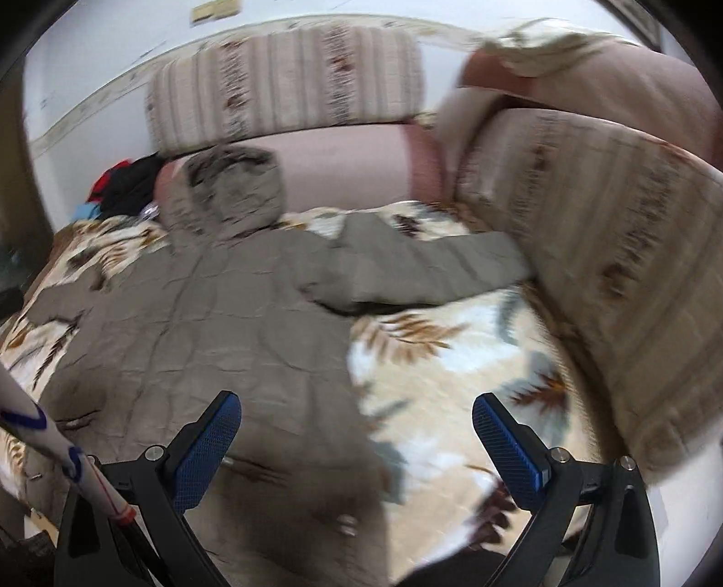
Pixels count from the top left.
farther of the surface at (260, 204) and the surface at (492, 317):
the surface at (260, 204)
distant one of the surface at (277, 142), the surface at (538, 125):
the surface at (277, 142)
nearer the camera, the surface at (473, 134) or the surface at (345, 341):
the surface at (345, 341)
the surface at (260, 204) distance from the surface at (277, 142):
9.0 inches
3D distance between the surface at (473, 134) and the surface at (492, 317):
19.6 inches
